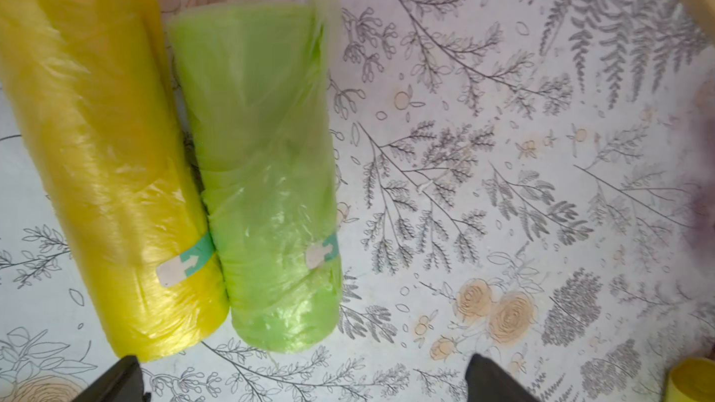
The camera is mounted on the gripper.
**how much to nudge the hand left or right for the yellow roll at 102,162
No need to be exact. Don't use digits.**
Seven centimetres to the left.

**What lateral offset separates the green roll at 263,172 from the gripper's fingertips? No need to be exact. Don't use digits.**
Two centimetres to the left.

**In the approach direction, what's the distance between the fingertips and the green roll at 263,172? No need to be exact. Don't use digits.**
Five centimetres.

